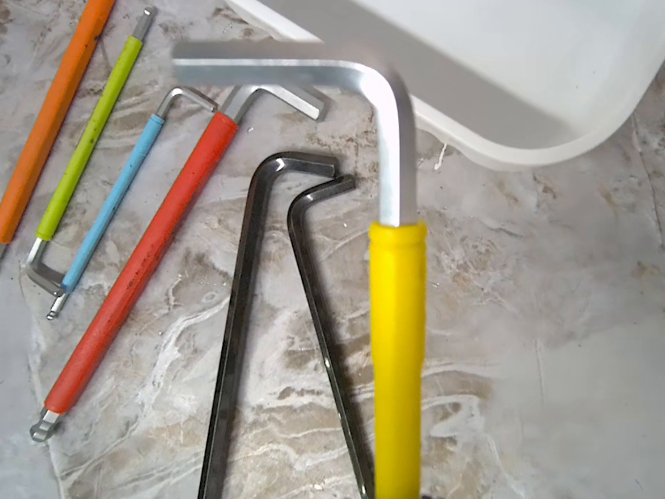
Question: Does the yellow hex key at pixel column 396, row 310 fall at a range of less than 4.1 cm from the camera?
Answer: No

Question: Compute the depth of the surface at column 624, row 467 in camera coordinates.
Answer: About 22.4 cm

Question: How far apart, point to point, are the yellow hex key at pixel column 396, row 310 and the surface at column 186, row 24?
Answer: About 27.8 cm

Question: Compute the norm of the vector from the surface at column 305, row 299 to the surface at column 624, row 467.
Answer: About 18.5 cm

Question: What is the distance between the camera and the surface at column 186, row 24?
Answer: About 30.2 cm

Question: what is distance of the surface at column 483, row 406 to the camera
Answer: About 24.4 cm

